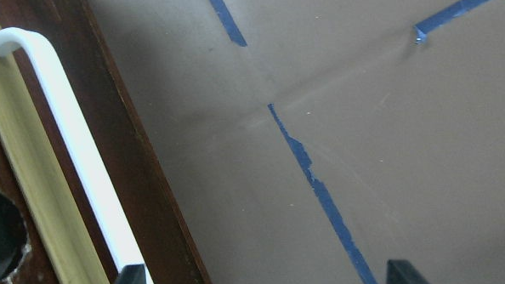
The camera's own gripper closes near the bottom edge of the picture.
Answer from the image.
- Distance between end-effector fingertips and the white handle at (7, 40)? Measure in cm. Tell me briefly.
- 16.4 centimeters away.
